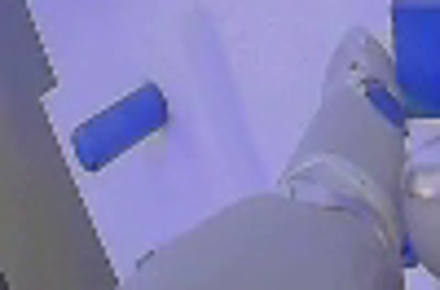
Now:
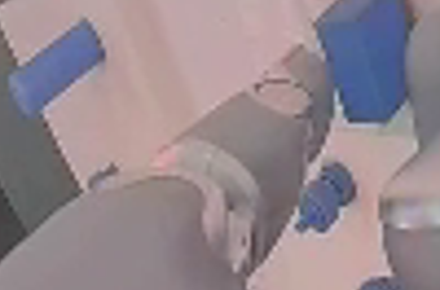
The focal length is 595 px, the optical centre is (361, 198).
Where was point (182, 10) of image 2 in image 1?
[260, 58]
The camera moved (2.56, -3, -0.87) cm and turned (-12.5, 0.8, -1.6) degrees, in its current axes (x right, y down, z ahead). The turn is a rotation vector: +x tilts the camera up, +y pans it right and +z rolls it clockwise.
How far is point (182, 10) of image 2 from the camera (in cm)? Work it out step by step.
In image 1: (260, 58)
Lens distortion: too large to triangulate
Depth by eye ≈ 19.5 cm
